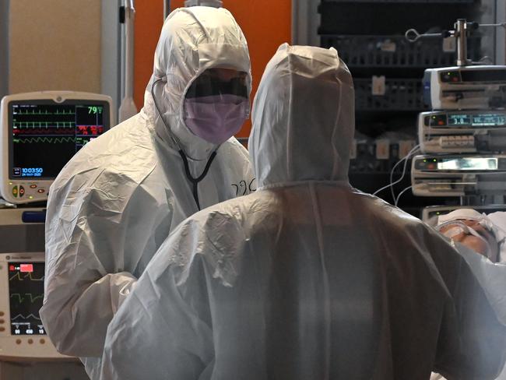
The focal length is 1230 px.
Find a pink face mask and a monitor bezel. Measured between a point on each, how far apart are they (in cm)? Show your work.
Pink face mask: pixel (216, 116), depth ≈ 258.1 cm
Monitor bezel: pixel (45, 102), depth ≈ 326.9 cm
Difference across the image ≈ 48.2 cm
Depth difference = 326.9 − 258.1 = 68.8 cm
Distance = √(difference across the image² + depth difference²) = √(48.2² + 68.8²) = 84.0 cm
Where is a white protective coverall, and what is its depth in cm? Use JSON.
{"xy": [137, 188], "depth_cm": 251.9}
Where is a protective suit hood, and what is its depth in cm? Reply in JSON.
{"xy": [185, 64], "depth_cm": 257.8}
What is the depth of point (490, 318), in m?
2.17
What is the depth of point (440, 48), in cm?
371.3
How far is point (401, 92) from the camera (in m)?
3.73
